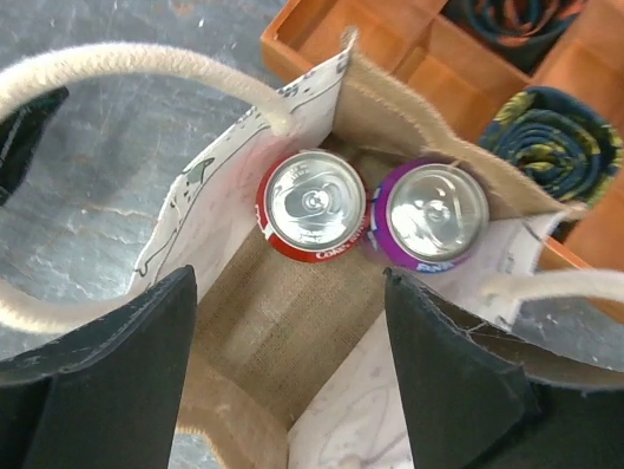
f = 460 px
camera to point (255, 10) distance pls
(in m)

Approximately 0.369m.

Work out how far the purple can is from the camera's viewpoint. (in m)

The purple can sits about 0.247m away.

For this image, determine the depth of point (326, 108). (in m)

0.261m, roughly.

